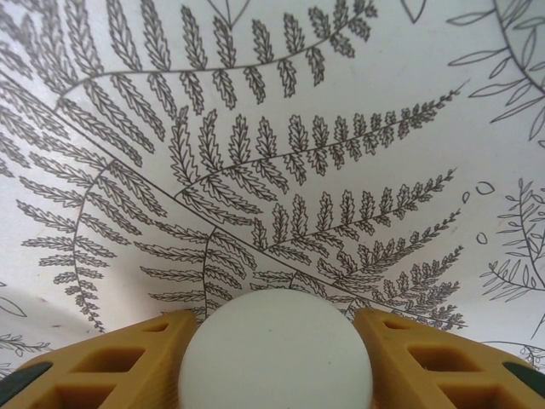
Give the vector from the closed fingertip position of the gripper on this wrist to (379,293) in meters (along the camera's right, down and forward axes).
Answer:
(0.029, -0.009, 0.001)

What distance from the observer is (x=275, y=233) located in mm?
77

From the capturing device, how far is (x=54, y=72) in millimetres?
52

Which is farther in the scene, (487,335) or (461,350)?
(487,335)

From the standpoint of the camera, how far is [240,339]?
0.068 metres

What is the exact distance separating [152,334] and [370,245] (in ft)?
0.180

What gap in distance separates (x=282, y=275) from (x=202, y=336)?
25mm

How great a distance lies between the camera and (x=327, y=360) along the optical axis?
2.57 inches

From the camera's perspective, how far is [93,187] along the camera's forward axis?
0.065 meters

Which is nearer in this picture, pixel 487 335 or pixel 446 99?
pixel 446 99

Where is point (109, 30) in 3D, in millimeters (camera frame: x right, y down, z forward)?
(-24, -26, 49)

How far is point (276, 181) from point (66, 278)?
0.181 feet

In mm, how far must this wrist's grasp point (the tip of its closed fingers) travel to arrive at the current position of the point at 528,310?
83

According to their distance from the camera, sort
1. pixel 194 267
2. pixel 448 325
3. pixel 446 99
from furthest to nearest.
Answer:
pixel 448 325, pixel 194 267, pixel 446 99

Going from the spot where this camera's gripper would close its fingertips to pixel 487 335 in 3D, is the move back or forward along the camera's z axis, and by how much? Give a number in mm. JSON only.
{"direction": "forward", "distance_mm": 21}

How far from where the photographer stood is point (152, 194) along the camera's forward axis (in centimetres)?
6.7

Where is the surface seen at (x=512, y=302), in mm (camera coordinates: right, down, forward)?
(74, 31, 104)

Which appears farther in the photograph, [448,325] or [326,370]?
[448,325]

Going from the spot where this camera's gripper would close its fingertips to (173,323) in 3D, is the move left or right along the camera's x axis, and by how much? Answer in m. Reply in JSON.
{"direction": "left", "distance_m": 0.025}

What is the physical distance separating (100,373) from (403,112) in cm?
7.3

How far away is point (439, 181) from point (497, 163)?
0.012 meters

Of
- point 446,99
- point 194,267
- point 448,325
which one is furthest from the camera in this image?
point 448,325

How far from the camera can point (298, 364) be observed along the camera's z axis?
0.211ft

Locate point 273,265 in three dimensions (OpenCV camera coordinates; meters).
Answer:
(0.000, 0.015, 0.083)

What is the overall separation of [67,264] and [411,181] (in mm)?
79

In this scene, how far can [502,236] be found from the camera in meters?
0.085

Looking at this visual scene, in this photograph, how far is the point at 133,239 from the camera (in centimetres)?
7.4
